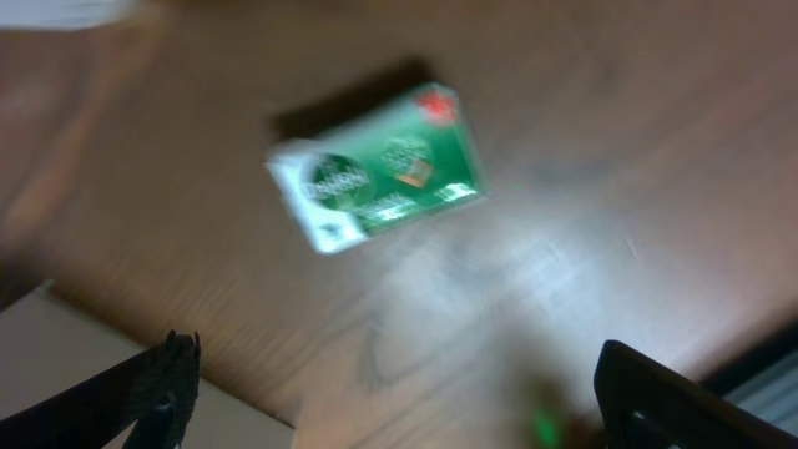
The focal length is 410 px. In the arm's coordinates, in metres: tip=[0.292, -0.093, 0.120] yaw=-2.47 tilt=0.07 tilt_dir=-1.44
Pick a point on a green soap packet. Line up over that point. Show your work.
Green soap packet: at (383, 172)
Spot straight below the gripper: (389, 216)
Offset right in the picture ≈ -0.002 m
Offset up in the picture ≈ 0.021 m
Picture right, in the arm's axes = (cos(yaw), sin(yaw)) = (cos(-2.47), sin(-2.47)) = (-0.783, -0.622)
Picture up, in the arm's axes = (-sin(yaw), cos(yaw)) = (0.622, -0.783)
Move = offset right × picture right + offset up × picture up = -0.002 × (-0.783, -0.622) + 0.021 × (0.622, -0.783) = (0.015, -0.015) m
New position = tip + move = (0.292, -0.093) + (0.015, -0.015) = (0.307, -0.108) m
Distance to move = √(0.015² + (-0.015)²) = 0.021 m
Lined up already (within 0.02 m)? 0.021 ≥ 0.02, so no
